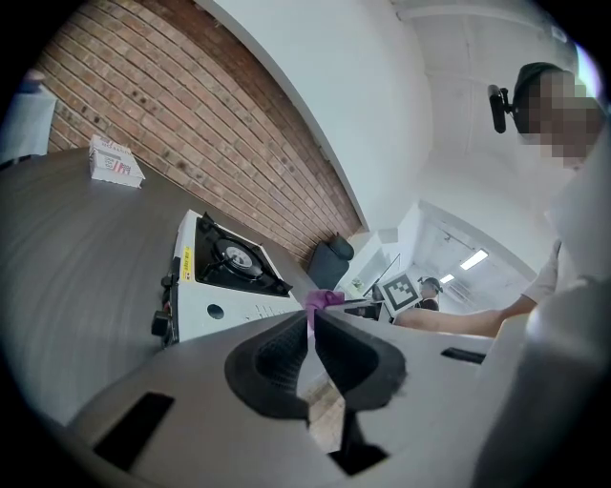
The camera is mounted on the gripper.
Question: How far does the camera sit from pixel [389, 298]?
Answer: Approximately 23.0 centimeters

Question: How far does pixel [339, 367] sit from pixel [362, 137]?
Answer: Approximately 110.2 centimeters

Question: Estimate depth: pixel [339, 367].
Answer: Approximately 7.5 centimeters

